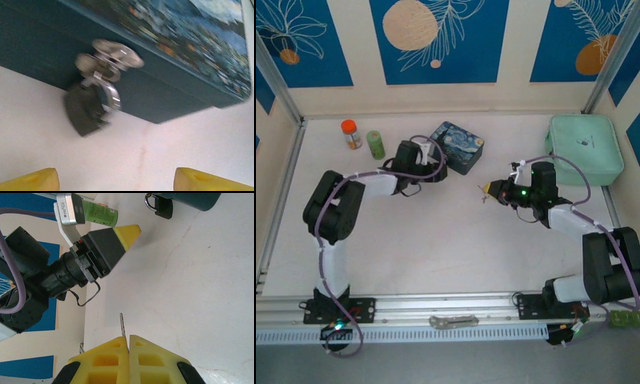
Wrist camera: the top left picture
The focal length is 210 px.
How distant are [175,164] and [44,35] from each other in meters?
0.14

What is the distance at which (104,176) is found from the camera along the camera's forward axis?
0.14m

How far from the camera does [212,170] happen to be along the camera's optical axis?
0.653 feet

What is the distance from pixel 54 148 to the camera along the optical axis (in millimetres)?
127

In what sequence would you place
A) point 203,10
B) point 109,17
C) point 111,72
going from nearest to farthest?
point 109,17
point 111,72
point 203,10

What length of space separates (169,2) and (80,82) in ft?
0.22

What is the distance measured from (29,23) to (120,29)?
0.04 metres

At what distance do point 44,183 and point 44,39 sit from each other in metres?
0.06

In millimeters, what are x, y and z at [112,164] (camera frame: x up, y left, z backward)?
(-49, 11, -145)

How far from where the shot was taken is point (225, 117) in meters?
0.24

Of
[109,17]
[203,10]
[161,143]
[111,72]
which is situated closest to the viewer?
[109,17]

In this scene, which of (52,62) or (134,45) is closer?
(134,45)

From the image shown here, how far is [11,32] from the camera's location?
9.4cm

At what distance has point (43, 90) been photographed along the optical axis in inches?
5.29

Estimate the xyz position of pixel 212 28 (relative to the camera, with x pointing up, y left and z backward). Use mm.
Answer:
(39, -50, -123)

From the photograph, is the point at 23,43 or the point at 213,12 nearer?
the point at 23,43

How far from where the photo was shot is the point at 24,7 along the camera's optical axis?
76 millimetres

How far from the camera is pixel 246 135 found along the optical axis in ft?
0.82

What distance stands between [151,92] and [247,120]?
0.19 m

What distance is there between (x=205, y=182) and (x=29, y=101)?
108mm

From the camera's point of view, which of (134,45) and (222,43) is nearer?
(134,45)

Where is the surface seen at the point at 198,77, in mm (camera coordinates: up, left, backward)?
(8, -34, -102)

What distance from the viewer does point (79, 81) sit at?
0.421 ft
